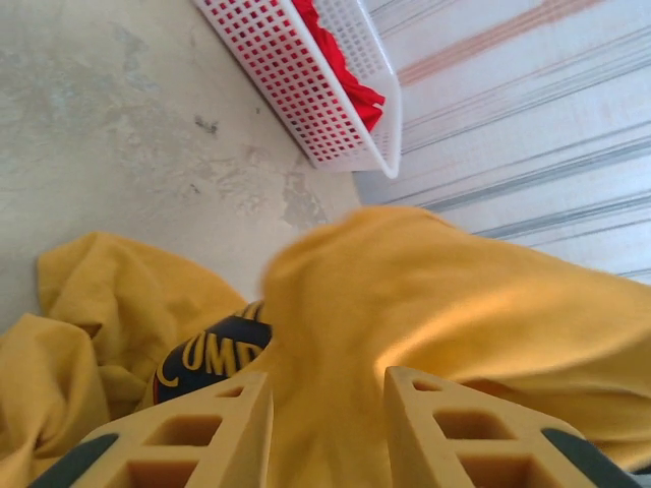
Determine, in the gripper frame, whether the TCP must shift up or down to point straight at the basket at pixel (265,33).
It's up.

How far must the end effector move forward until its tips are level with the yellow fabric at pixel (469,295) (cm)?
Estimated 3.1 cm.

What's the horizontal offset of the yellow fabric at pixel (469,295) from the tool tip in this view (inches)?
1.7 in right or so.

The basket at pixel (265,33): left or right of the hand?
Should be left.

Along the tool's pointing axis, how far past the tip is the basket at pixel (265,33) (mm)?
Approximately 388 mm.

